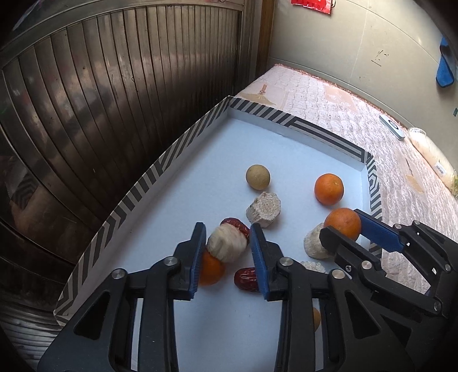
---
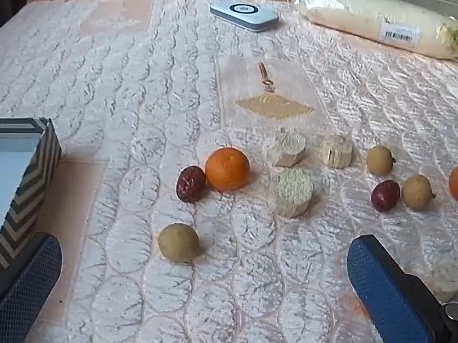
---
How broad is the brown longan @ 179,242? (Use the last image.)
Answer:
0.025 m.
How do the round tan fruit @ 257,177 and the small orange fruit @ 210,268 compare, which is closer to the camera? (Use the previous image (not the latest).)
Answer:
The small orange fruit.
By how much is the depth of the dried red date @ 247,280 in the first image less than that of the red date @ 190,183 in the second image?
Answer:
0.126 m.
